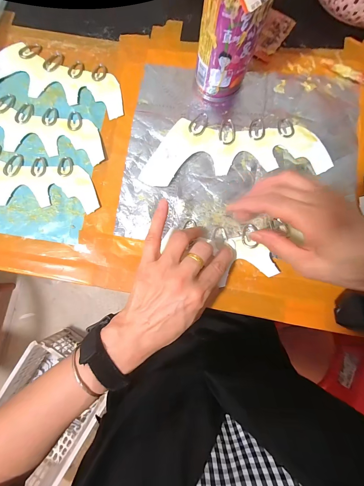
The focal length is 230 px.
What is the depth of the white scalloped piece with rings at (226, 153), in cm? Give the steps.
Edge pixels: (138, 177), (332, 161)
Real span ~ 24.6 cm
Span in the image = sqrt((332 - 138)**2 + (177 - 161)**2) = 195 px
Distance from the camera = focal length * real span / span in the image = 230 * 24.6 / 195 = 29.0 cm
